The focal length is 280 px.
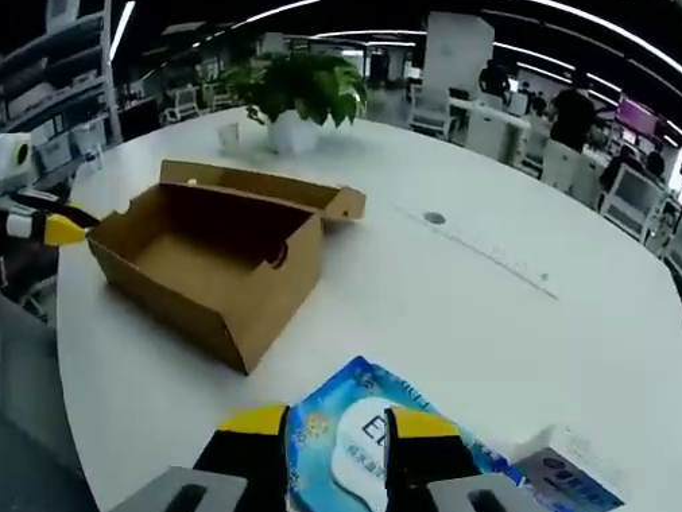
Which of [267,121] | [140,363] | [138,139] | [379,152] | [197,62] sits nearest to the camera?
[140,363]

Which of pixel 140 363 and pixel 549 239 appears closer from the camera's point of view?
pixel 140 363

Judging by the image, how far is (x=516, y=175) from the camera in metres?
0.764

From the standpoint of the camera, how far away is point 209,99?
14.212 feet

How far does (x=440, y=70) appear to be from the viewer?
4.381 m

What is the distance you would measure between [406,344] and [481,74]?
540.3cm

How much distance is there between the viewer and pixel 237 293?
0.642 feet

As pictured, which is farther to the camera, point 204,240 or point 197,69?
point 197,69

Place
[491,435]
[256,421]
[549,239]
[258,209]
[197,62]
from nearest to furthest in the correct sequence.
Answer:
[256,421] < [491,435] < [258,209] < [549,239] < [197,62]

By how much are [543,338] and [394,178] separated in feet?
1.488

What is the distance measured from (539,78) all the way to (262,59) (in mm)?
6229

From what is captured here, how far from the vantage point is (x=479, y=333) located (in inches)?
11.25

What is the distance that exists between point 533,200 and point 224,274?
72.6cm

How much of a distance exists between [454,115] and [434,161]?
2.727 m

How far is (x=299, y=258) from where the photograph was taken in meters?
0.276

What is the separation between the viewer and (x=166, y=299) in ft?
0.715

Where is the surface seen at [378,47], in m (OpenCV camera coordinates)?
(0.778, -4.324, 4.722)

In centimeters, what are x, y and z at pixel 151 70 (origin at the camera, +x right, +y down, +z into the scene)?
(-368.1, -376.8, 382.3)

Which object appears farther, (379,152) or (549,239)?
(379,152)

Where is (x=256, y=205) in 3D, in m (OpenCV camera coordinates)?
(-0.099, -0.060, 0.323)

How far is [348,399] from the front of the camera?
0.632 feet

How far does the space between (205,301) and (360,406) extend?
21.4 cm

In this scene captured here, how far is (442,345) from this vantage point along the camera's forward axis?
273mm
